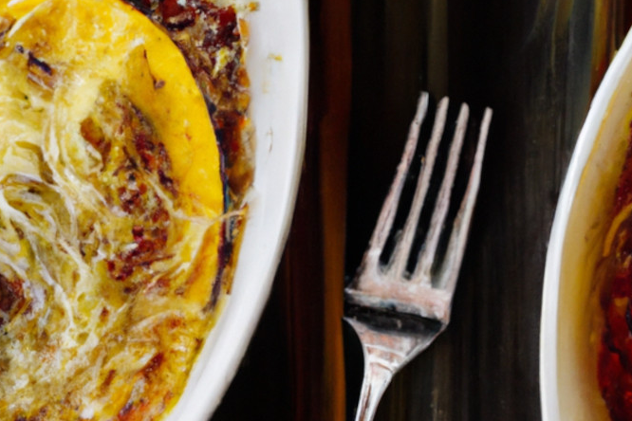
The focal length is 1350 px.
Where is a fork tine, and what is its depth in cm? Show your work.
Position in the image: (465, 212)
Edge pixels: (447, 292), (490, 108)
Size in the image = √((490 - 447)² + (292 - 108)²) = 189 px
Real size ≈ 5.0 cm
Distance from the camera = focal length · real size / size in the image = 1350 · 5.0 / 189 = 35.7 cm
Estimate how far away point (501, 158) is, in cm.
35.7
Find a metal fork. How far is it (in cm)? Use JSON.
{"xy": [390, 345], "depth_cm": 35.5}
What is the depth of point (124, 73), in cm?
33.6
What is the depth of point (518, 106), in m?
0.356
